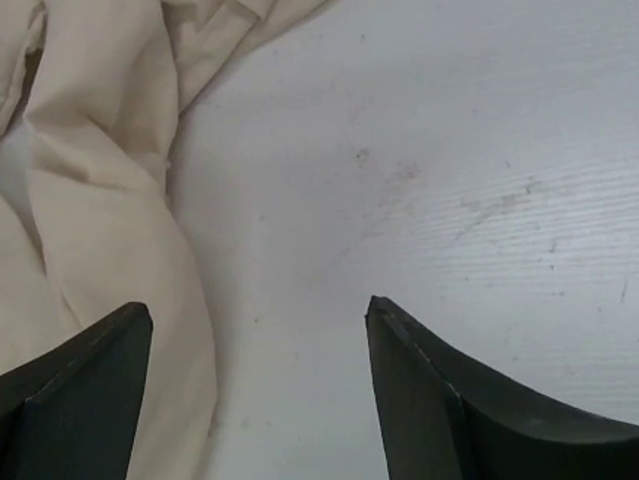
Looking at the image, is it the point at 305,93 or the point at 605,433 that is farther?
the point at 305,93

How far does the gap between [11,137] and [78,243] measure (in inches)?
8.15

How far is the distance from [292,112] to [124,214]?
0.447 ft

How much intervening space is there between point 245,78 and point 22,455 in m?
0.336

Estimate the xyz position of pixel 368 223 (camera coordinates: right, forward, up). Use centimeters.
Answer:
(2.8, 33.9, 1.0)

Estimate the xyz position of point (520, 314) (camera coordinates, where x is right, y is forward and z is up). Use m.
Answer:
(0.103, 0.308, -0.038)

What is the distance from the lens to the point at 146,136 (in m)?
0.342

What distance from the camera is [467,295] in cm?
31.7

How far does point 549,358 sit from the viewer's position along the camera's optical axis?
30.1 centimetres

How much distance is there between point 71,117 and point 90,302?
10.5 cm

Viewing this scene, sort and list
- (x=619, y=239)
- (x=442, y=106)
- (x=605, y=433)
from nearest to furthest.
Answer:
1. (x=605, y=433)
2. (x=619, y=239)
3. (x=442, y=106)

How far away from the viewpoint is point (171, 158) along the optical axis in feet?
1.251

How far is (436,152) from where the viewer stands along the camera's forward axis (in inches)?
13.27

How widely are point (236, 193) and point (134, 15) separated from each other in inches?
4.76

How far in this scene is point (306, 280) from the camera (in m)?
0.341

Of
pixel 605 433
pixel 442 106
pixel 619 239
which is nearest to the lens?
pixel 605 433

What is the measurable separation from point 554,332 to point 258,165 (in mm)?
193

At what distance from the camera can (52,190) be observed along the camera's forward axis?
0.887 feet

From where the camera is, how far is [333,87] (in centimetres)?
36.3

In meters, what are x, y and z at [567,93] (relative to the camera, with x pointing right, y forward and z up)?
(0.134, 0.325, 0.080)

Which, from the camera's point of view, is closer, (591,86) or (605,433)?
(605,433)

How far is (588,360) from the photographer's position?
29.6cm
